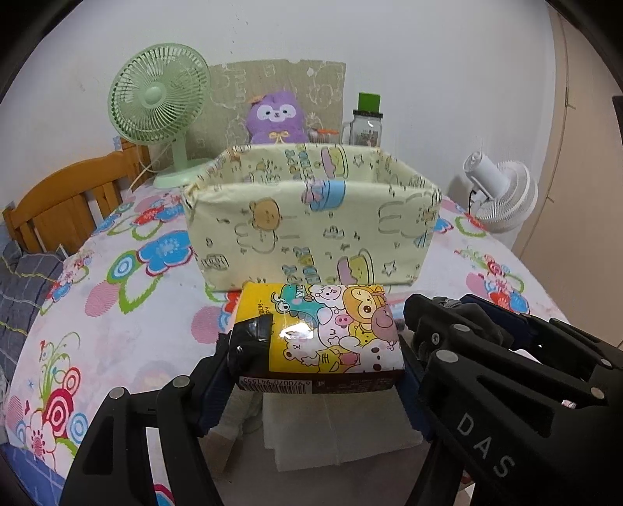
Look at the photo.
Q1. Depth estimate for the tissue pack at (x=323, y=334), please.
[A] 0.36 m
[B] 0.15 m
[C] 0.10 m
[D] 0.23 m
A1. C

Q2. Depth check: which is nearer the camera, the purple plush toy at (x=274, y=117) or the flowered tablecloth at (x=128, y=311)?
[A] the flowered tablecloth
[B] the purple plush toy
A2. A

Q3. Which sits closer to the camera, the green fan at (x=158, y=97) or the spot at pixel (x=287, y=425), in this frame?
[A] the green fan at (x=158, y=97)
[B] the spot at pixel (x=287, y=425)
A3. B

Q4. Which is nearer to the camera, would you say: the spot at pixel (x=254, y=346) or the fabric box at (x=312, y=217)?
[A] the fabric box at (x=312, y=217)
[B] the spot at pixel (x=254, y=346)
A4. B

